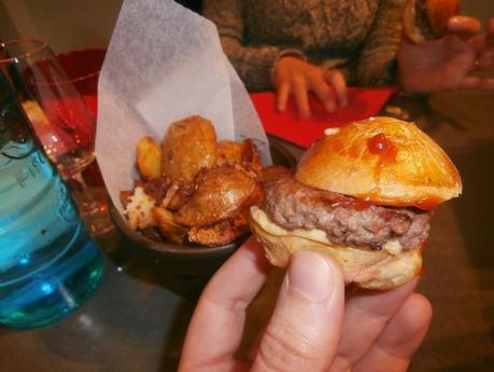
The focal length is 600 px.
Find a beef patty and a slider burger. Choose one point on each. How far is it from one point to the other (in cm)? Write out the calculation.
Beef patty: at (343, 216), depth ≈ 19.0 cm
Slider burger: at (361, 202), depth ≈ 19.2 cm
Offset across the image ≈ 0.7 cm
Depth offset = 19.2 − 19.0 = 0.2 cm
Straight-line distance = √(offset across the image² + depth offset²) = √(0.7² + 0.2²) = 0.7 cm
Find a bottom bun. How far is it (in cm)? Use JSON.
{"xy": [346, 257], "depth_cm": 19.9}
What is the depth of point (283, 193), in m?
0.20
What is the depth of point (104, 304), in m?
0.27
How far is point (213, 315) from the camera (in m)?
0.25
